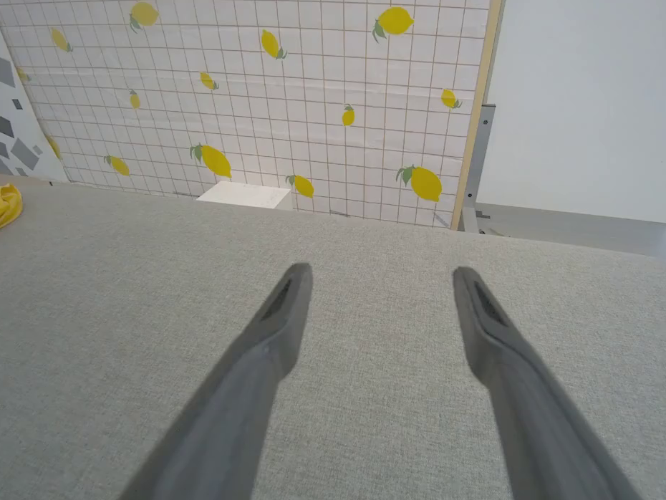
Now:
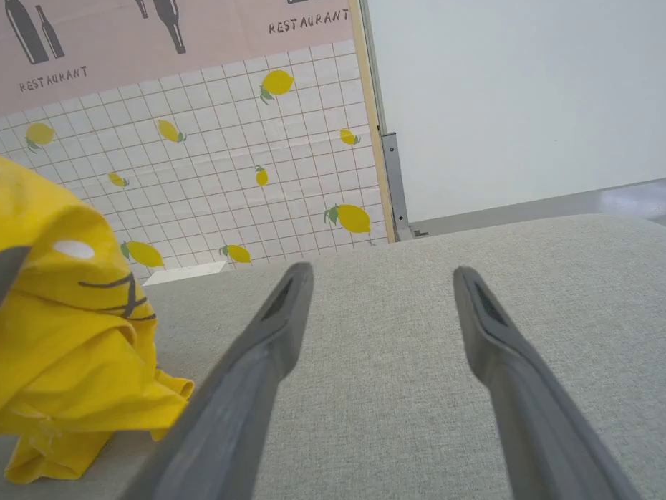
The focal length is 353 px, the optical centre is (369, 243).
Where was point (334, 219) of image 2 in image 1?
[406, 179]
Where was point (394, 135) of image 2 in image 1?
[493, 107]
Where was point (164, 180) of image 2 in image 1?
[252, 94]
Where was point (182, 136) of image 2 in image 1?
[282, 53]
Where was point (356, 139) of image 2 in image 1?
[457, 103]
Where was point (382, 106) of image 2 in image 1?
[490, 73]
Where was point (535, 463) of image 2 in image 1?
on the gripper
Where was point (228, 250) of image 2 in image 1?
[295, 180]
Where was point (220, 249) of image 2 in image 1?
[288, 177]
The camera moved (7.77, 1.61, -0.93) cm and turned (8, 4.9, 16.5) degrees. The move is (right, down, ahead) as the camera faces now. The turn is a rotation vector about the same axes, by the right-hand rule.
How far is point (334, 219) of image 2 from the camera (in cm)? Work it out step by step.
Same point in image 1: (406, 179)
Lens distortion: small
Corrected for the turn = (406, 179) rotated by (-8, -4.9, -16.5) degrees = (363, 225)
Shift in x = 363 - 334 = 29 px
Pixels from centre = 363 - 369 = -6 px
Depth = (focal length × move right - pixels from centre × move ahead) / shift = (353 × 7.77 - (-6) × (-0.93)) / 29 = (2742.81 - 5.58) / 29 = 2737.23 / 29 = 94.4 cm
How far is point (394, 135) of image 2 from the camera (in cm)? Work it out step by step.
Same point in image 1: (493, 107)
Lens distortion: small
Corrected for the turn = (493, 107) rotated by (-8, -4.9, -16.5) degrees = (422, 140)
Shift in x = 422 - 394 = 28 px
Pixels from centre = 422 - 369 = 53 px
Depth = (focal length × move right - pixels from centre × move ahead) / shift = (353 × 7.77 - 53 × (-0.93)) / 28 = (2742.81 - (-49.29)) / 28 = 2792.1 / 28 = 99.7 cm
